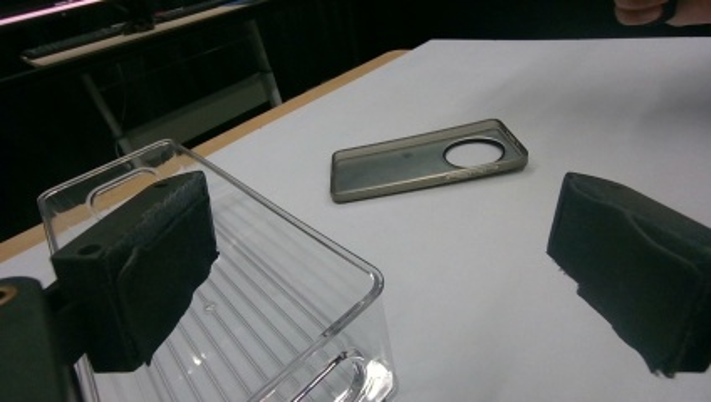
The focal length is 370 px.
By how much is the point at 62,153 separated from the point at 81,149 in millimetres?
73

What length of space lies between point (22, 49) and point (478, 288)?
1.684 metres

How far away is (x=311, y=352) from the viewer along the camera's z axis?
120 mm

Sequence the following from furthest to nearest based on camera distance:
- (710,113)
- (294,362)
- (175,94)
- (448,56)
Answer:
(175,94), (448,56), (710,113), (294,362)

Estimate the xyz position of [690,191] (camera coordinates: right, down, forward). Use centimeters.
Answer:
(22.8, -0.7, 24.6)

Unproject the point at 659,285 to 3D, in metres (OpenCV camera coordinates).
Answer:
(0.052, 0.014, 0.061)

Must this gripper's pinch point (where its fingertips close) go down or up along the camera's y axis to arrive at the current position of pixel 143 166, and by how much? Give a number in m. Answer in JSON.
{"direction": "up", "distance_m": 0.030}

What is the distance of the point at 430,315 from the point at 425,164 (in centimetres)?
16.2

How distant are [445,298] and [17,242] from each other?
458 millimetres

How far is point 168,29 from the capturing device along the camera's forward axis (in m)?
1.080

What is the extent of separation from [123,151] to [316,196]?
60.36 inches

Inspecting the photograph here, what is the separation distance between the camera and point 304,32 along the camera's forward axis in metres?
2.438

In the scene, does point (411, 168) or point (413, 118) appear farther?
point (413, 118)

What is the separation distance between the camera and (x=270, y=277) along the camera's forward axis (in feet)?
0.835

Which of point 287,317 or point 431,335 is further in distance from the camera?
point 287,317

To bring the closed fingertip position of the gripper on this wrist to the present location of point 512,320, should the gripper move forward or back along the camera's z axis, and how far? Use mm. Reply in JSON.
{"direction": "forward", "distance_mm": 82}

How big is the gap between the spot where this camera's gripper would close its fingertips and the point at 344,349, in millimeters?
56

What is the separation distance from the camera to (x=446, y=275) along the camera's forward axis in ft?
0.744

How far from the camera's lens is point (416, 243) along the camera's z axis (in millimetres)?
255

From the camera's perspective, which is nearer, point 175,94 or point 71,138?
point 71,138

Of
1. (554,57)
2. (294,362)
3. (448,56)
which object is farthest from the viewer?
(448,56)

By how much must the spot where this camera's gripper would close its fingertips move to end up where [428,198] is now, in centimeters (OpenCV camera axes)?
(5.0, -0.4, 18.4)

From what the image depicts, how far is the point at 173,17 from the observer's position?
1.354 meters

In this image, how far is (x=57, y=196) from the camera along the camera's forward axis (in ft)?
0.850

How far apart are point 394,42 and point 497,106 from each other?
4.292 ft

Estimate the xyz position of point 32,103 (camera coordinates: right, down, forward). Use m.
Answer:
(-1.399, -0.428, 1.567)

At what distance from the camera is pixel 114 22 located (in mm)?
1408
